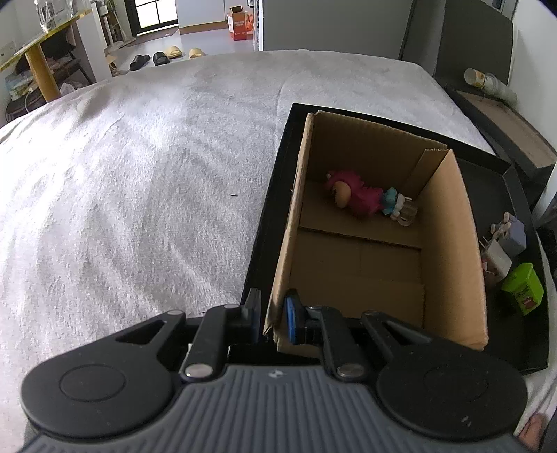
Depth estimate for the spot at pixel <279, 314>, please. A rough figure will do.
Roughly 121 mm

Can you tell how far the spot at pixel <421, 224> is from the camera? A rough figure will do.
Roughly 224 mm

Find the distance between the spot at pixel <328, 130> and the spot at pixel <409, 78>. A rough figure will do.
Roughly 427 mm

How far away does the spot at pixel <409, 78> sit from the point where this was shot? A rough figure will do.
Roughly 438 mm

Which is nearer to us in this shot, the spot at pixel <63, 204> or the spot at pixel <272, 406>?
The spot at pixel <272, 406>

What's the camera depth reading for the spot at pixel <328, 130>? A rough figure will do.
Roughly 207 mm

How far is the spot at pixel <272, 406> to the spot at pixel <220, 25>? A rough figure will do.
Roughly 3151 mm

